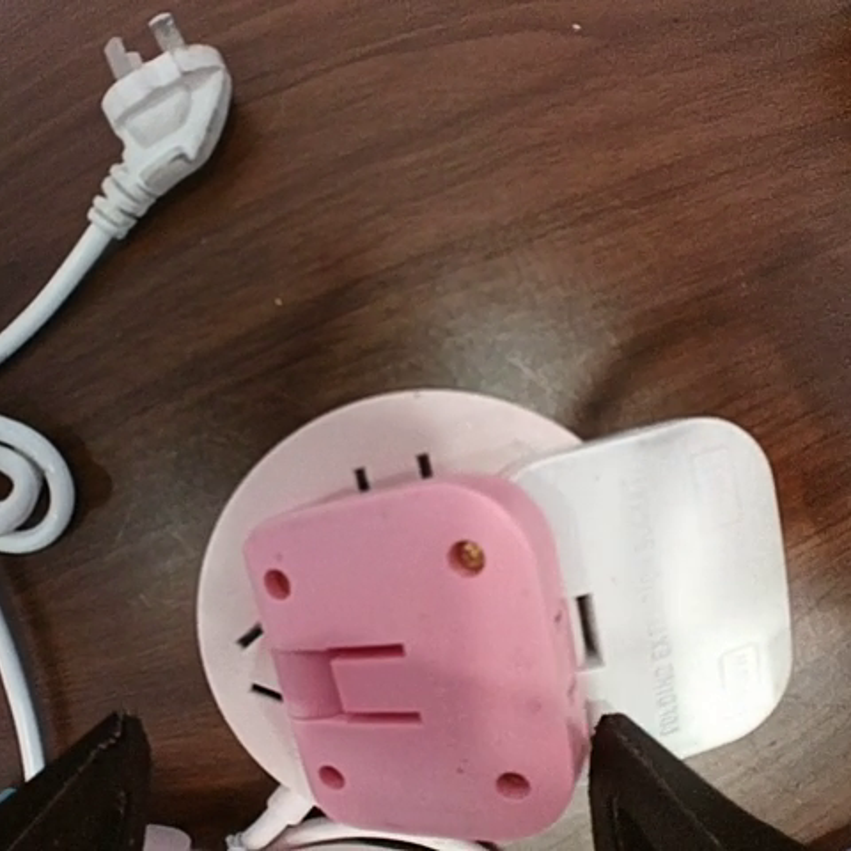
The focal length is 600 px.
**Question:** Which of the white plug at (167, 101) or the pink socket block at (412, 598) does not have the other one to its left, from the camera's view?
**Answer:** the white plug

**Question:** In pixel coordinates where y counts downward from the top row, which of the white plug or the pink socket block at (412, 598) has the larger y value?
**Answer:** the pink socket block

**Question:** Which side of the pink socket block at (412, 598) is the white plug on, right or left?
**Answer:** left

**Question:** If I widen the canvas only on the side where the metal prong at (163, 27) lies relative to the gripper, do I extend the right or left edge?
**Answer:** left

**Question:** Turned upside down by a half turn, would the image show the metal prong in its right half?
**Answer:** yes

